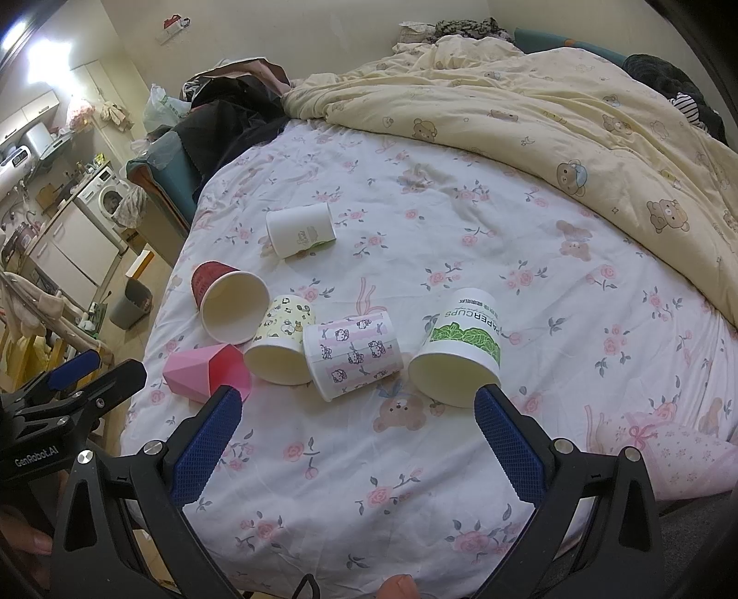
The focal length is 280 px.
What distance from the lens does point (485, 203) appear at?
0.33 m

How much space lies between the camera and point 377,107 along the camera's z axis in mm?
505

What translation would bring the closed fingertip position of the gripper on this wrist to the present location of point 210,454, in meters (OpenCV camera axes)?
(-0.052, 0.015, -0.050)

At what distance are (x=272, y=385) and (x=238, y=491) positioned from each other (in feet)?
0.38

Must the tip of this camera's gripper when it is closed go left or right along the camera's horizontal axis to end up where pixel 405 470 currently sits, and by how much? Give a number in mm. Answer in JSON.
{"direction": "right", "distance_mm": 35}

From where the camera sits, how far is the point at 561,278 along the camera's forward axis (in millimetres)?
242

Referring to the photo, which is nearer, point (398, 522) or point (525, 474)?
point (525, 474)

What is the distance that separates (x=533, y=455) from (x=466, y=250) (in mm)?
282

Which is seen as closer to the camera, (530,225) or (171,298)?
(530,225)

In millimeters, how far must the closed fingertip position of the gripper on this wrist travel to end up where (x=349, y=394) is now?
128

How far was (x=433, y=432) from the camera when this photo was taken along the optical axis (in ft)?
0.67

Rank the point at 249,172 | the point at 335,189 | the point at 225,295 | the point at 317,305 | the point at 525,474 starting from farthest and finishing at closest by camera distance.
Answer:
the point at 249,172
the point at 335,189
the point at 317,305
the point at 225,295
the point at 525,474

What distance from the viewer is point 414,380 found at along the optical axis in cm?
21.8

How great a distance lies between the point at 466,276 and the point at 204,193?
613 mm

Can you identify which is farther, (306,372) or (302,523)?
(306,372)

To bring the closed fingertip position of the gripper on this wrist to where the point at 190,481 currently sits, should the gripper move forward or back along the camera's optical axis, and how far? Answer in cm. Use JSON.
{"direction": "back", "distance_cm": 6.5}

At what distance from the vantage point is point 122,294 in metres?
1.12

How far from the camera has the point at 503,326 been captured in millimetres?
241

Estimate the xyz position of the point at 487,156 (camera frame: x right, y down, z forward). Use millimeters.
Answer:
(213, -247, 386)

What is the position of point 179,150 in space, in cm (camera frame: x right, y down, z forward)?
(-44.0, -38.5, 52.1)

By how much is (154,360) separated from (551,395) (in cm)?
46.2

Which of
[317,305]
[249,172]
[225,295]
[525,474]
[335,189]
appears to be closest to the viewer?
[525,474]

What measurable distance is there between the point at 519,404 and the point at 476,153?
0.41m

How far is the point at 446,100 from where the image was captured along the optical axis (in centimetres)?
42.2

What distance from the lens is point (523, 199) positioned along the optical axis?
31.5cm

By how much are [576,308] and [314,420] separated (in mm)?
276

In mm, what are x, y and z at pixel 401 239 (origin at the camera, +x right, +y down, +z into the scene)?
(55, -86, 351)
